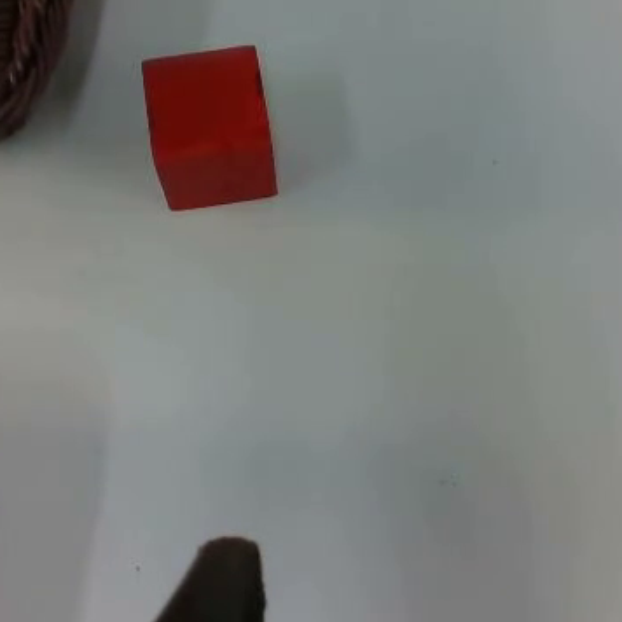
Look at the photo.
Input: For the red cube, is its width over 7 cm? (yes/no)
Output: no
